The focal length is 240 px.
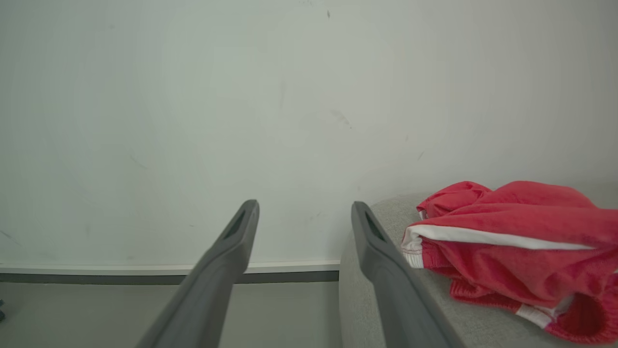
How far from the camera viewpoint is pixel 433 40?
14.54 inches

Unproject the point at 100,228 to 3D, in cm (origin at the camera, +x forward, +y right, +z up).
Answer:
(56.3, -50.7, -9.0)

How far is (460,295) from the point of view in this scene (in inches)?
7.57

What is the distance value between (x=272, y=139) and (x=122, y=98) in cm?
27.7

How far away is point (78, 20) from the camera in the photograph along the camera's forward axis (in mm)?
359

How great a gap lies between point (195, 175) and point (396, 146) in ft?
1.35

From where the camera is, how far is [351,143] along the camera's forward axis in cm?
45.6

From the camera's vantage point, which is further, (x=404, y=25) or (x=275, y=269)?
(x=275, y=269)

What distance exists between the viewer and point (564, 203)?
0.517 feet

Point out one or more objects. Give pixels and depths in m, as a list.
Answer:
- pale wall [193,96]: 0.417 m
- white skirting [120,268]: 0.618 m

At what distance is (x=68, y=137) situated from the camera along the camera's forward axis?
1.487 ft

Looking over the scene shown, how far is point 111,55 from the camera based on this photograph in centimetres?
38.5

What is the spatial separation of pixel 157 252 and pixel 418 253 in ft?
2.07

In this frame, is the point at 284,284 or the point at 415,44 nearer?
the point at 415,44

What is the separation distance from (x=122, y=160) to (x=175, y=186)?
11.2 centimetres

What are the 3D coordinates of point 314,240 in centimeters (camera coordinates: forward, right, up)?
(57.6, 1.4, -11.8)

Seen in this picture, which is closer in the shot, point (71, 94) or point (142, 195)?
point (71, 94)

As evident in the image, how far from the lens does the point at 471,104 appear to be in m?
0.41
